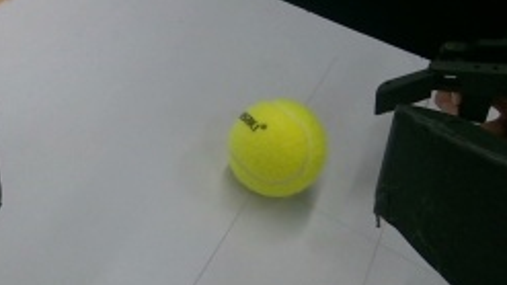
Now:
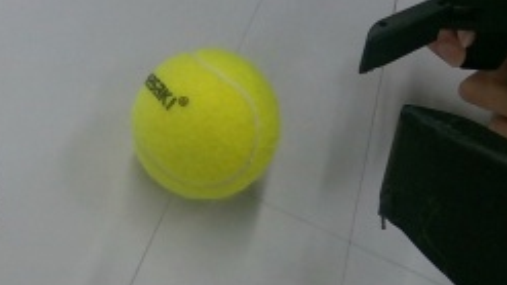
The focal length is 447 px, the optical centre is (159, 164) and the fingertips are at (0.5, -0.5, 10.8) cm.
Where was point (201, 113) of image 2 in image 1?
[274, 134]
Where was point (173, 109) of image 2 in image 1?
[257, 131]
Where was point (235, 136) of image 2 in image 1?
[294, 149]
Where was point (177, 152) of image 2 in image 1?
[257, 158]
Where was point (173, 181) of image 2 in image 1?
[252, 178]
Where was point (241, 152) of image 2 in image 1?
[298, 160]
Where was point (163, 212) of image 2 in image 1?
[243, 204]
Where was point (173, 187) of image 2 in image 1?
[251, 184]
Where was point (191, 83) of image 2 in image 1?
[269, 116]
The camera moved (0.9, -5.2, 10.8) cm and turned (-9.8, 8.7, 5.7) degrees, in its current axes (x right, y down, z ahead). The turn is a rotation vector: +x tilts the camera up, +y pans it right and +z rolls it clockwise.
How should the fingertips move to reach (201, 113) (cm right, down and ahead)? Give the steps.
In image 1: (274, 134)
Lens distortion: small
Corrected for the turn = (274, 134) rotated by (9.8, -8.7, -5.7) degrees = (199, 49)
Disparity in y = 49 - 113 = -64 px
Pixels from centre = 49 - 164 = -115 px
Depth = (focal length * move down - pixels from centre * move ahead) / disparity = (447 * (-5.2) - (-115) * 10.8) / (-64) = (-2324.4 - (-1242)) / (-64) = -1082.4 / (-64) = 16.9 cm
Right of the camera = (x - centre x) * depth / focal length = (201 - 159) * 16.9 / 447 = 1.6 cm
Down from the camera = (y - centre y) * depth / focal length = (113 - 164) * 16.9 / 447 = -1.9 cm
Offset = (right, down, depth) - fingertips = (1.6, -1.9, 16.9) - (0.5, -0.5, 10.8) = (1.1, -1.4, 6.1) cm
Is that point where the fingertips would close? no
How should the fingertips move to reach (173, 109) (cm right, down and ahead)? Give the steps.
In image 1: (257, 131)
Lens distortion: small
Corrected for the turn = (257, 131) rotated by (9.8, -8.7, -5.7) degrees = (182, 47)
Disparity in y = 47 - 109 = -62 px
Pixels from centre = 47 - 164 = -117 px
Depth = (focal length * move down - pixels from centre * move ahead) / disparity = (447 * (-5.2) - (-117) * 10.8) / (-62) = (-2324.4 - (-1263.6)) / (-62) = -1060.8 / (-62) = 17.1 cm
Right of the camera = (x - centre x) * depth / focal length = (173 - 159) * 17.1 / 447 = 0.5 cm
Down from the camera = (y - centre y) * depth / focal length = (109 - 164) * 17.1 / 447 = -2.1 cm
Offset = (right, down, depth) - fingertips = (0.5, -2.1, 17.1) - (0.5, -0.5, 10.8) = (0.0, -1.6, 6.3) cm
Is that point where the fingertips would close? no
